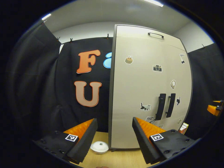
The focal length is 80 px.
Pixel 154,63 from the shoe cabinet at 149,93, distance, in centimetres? about 18.0 centimetres
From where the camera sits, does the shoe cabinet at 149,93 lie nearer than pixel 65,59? yep
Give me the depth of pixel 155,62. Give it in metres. about 0.334 metres
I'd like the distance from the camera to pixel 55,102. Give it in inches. about 25.3 inches
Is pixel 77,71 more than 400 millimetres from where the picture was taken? yep
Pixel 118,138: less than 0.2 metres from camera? nope
